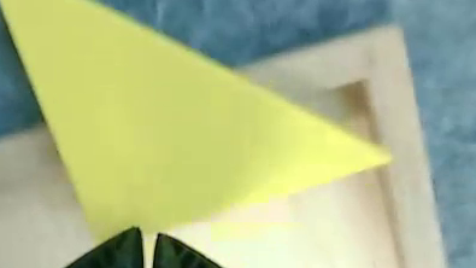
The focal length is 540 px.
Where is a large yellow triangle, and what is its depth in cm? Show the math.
Location: (150, 127)
Opposite edges: (94, 232), (189, 47)
Size in the image = sqrt((189 - 94)^2 + (232 - 47)^2) = 208 px
True size: about 4.9 cm
Distance from the camera = focal length * true size / size in the image = 540 * 4.9 / 208 = 12.7 cm
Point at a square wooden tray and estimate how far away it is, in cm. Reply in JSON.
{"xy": [419, 219], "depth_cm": 13.3}
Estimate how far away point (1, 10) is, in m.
0.13
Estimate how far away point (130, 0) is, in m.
0.13
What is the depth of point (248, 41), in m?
0.13
